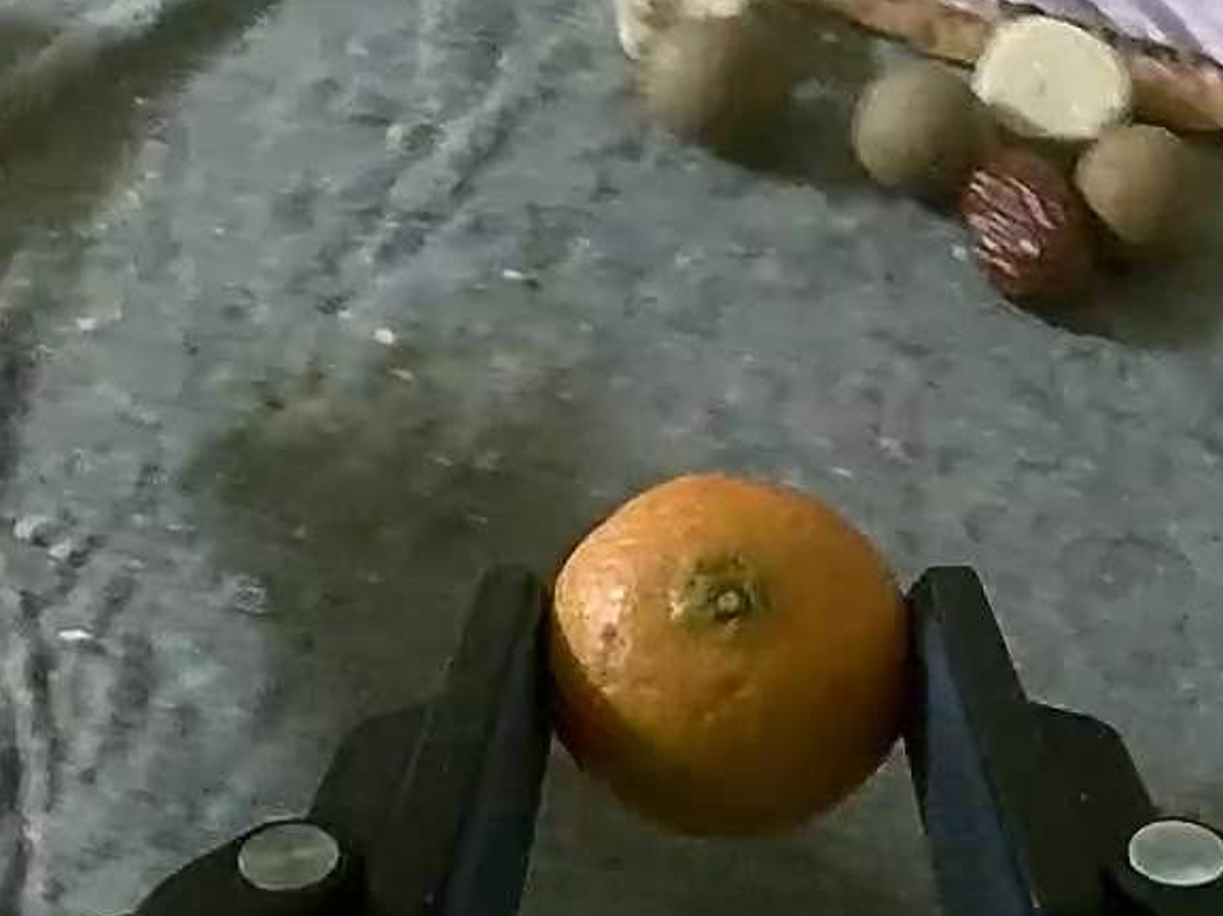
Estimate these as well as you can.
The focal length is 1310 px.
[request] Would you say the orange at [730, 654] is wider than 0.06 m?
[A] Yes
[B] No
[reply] B
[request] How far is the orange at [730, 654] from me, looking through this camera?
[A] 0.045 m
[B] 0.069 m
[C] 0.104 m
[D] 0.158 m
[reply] C
